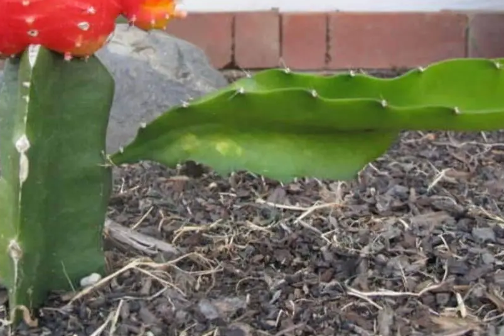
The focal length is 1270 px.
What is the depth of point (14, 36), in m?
0.44
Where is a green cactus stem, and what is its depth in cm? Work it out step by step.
Location: (50, 176)
Edges: (33, 311), (58, 54)
Size in the image = √((58 − 33)² + (311 − 54)²) = 258 px
True size ≈ 9.3 cm
Distance from the camera = focal length × true size ÷ size in the image = 1270 × 9.3 ÷ 258 = 45.8 cm
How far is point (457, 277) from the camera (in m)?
0.52
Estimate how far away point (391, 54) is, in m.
0.87
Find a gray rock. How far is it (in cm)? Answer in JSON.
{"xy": [143, 81], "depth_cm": 72.8}
